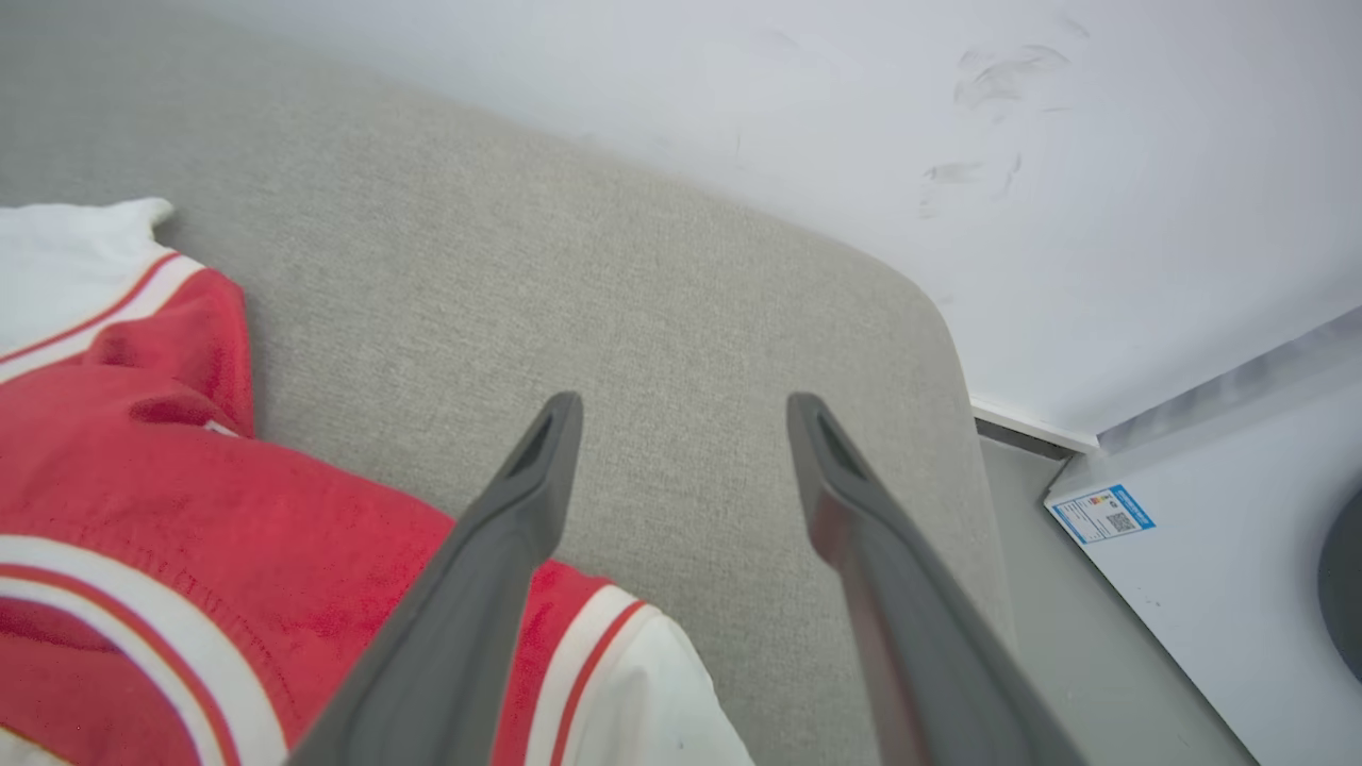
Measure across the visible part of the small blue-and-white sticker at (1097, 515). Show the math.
True size: about 10.7 cm
Edge pixels: (1064, 524), (1139, 505)
Apparent size = sqrt((1139 - 1064)^2 + (524 - 505)^2) = 77 px
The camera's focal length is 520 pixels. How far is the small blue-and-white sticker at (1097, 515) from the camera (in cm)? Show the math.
Distance from the camera = focal length * true size / apparent size = 520 * 10.7 / 77 = 72.3 cm
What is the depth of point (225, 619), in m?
0.14
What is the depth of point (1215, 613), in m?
0.67
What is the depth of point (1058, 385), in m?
0.73
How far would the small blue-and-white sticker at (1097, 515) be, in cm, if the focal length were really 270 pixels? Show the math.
Distance from the camera = focal length * true size / apparent size = 270 * 10.7 / 77 = 37.5 cm
